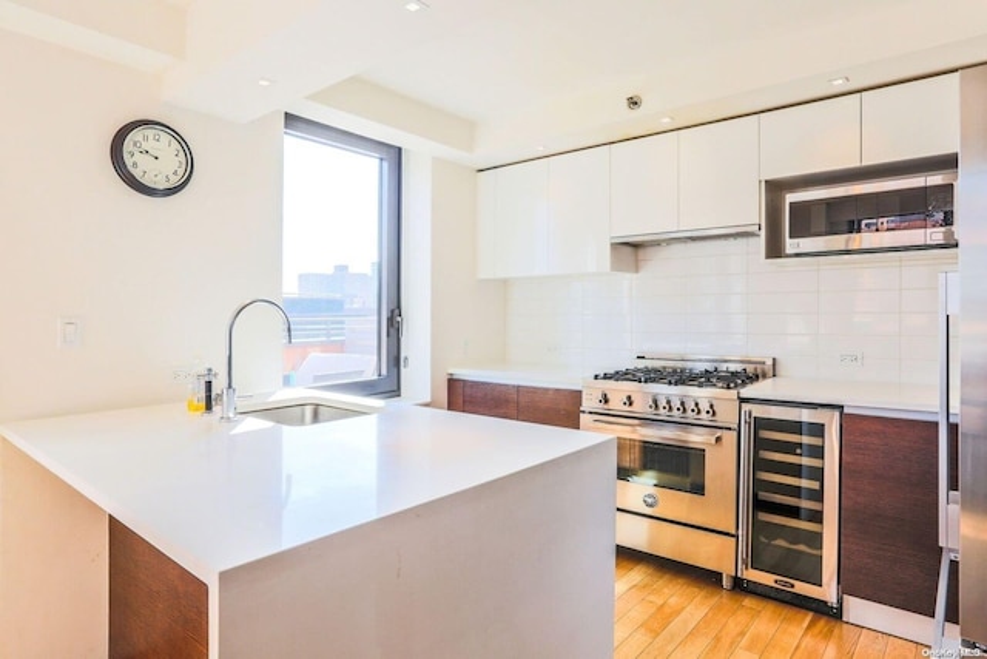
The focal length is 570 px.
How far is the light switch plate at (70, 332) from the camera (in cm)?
207.0
